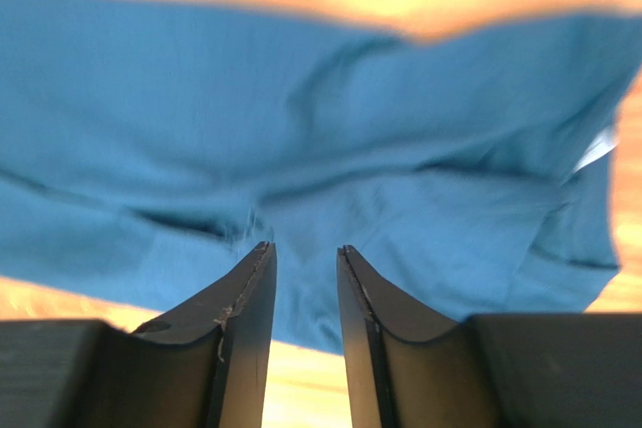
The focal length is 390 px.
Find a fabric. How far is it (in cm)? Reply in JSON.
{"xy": [154, 134], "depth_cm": 26.7}
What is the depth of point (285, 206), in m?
0.272
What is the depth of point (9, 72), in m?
0.266
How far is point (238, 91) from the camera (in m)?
0.253
